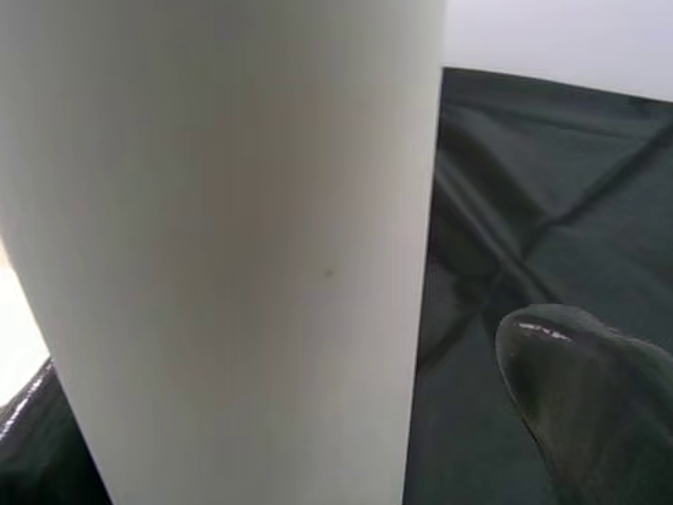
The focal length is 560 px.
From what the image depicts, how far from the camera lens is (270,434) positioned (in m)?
0.052

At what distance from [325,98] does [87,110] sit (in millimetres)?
17

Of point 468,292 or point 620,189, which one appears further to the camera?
point 620,189

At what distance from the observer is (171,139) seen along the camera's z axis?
0.126ft

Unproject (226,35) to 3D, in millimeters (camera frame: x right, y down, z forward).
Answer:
(-7, -14, 36)

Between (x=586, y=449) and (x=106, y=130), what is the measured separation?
7.0cm

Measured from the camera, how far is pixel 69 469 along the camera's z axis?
0.192ft

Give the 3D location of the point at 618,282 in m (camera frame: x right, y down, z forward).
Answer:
(0.169, 0.019, 0.342)

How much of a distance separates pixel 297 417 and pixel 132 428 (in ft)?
0.052

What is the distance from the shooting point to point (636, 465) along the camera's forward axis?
2.55 inches

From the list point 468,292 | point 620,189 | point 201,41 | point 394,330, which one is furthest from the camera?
point 620,189

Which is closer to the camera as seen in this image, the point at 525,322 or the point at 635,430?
the point at 635,430

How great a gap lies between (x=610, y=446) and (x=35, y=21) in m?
0.074

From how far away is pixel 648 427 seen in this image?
0.213 feet

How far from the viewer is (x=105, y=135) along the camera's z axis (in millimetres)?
38

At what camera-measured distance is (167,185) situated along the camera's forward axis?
0.131 ft

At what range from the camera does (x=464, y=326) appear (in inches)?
11.64

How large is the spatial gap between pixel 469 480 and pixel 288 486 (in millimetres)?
176

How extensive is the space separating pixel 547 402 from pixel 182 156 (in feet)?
0.225

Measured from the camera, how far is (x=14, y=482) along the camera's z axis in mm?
55

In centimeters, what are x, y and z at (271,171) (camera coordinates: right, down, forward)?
(-0.5, -0.6, 4.1)

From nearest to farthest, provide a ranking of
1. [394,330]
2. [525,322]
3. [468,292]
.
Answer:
[394,330] → [525,322] → [468,292]

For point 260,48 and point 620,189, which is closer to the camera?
point 260,48
